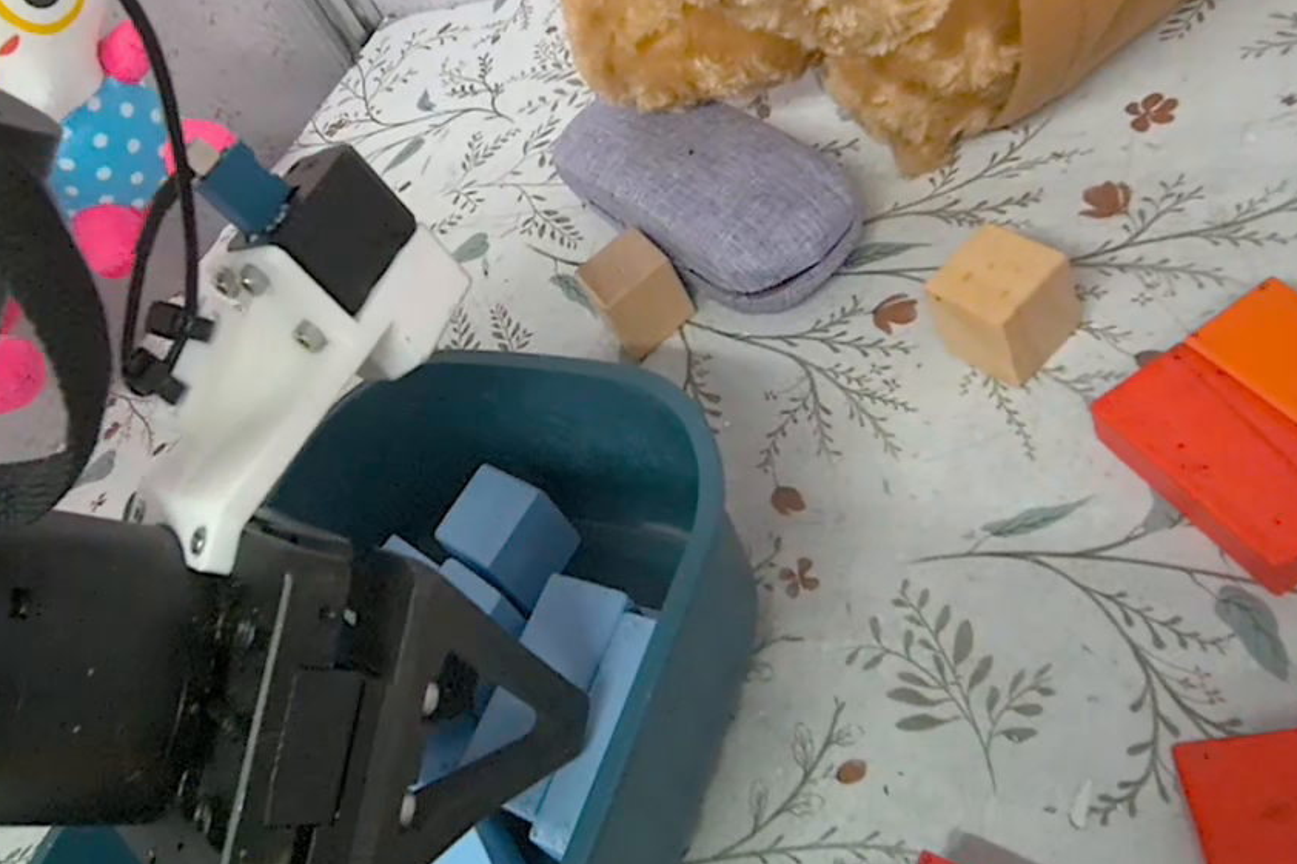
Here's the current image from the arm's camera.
Prompt: What width must the gripper clear to close on the grey pouch at (x=713, y=182)?
Response: 6.2 centimeters.

